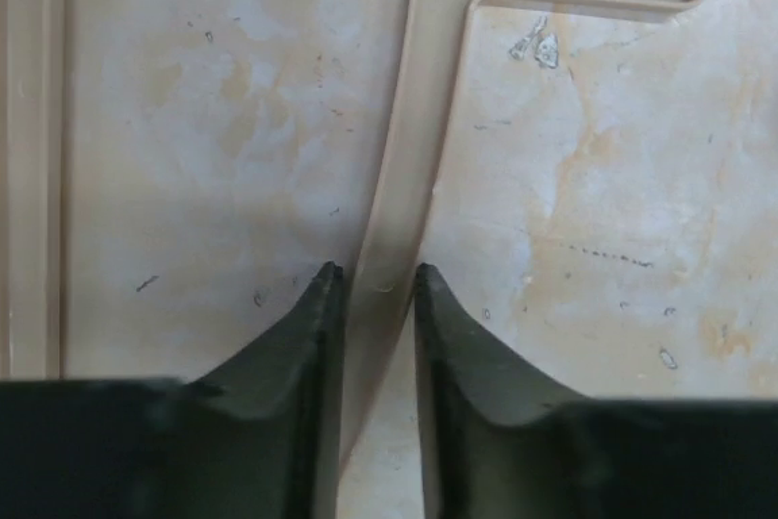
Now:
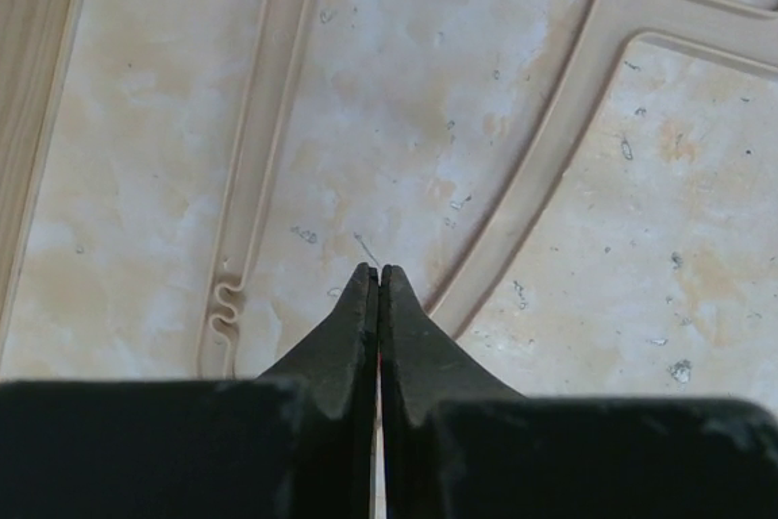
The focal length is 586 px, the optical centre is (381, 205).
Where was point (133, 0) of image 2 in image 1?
[17, 334]
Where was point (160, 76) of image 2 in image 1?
hidden
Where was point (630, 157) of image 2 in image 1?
[674, 366]
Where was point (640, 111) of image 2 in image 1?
[669, 311]
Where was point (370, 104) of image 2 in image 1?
hidden
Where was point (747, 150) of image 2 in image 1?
out of view
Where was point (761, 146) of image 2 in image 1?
out of view
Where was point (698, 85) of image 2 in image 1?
[727, 266]
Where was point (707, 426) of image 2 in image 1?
on the gripper
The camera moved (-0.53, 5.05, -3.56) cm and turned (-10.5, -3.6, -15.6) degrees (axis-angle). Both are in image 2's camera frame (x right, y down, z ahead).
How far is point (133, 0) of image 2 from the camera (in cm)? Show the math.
In image 1: (17, 334)
Lens distortion: small
Without the rotation = (17, 334) rotated by (10.5, 3.6, 15.6) degrees = (63, 131)
Parallax in y = 131 - 0 = 131 px
Pixels from centre = 131 - 205 = -74 px
Depth = (focal length * move down - pixels from centre * move ahead) / parallax = (586 * 5.05 - (-74) * (-3.56)) / 131 = (2959.3 - 263.44) / 131 = 2695.86 / 131 = 20.6 cm
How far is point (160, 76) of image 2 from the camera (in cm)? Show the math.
In image 1: hidden, so can't triangulate
Depth ~ 21.0 cm
